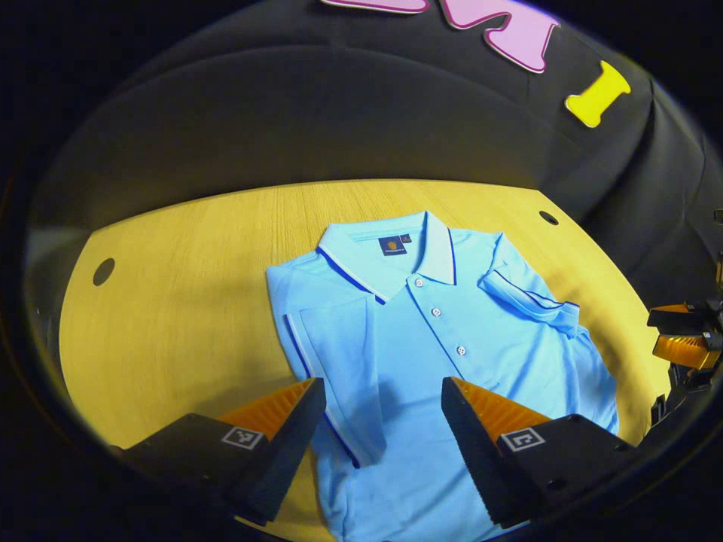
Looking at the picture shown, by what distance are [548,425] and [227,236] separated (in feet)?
1.16

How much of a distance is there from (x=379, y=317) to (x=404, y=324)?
2.4 centimetres

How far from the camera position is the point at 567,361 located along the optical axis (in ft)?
0.58

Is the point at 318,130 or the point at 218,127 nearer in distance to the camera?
the point at 218,127

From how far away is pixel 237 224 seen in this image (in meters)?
0.30

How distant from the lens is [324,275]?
0.25m

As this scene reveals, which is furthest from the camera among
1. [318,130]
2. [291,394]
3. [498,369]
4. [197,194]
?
[197,194]

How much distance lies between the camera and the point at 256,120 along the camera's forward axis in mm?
214

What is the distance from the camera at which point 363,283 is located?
23.8 centimetres

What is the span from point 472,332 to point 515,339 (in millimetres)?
52

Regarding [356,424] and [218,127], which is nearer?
[356,424]

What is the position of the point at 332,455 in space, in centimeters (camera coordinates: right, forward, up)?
(-2.7, 12.5, -14.8)

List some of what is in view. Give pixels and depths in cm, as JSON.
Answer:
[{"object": "shirt", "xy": [447, 339], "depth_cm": 20.2}]

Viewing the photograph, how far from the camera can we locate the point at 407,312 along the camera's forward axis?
0.727ft

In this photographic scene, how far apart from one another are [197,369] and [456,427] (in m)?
0.21

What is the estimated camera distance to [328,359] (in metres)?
0.18

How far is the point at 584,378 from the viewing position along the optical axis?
0.16 meters

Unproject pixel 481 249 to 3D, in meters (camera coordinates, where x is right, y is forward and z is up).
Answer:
(0.157, 0.293, 0.033)
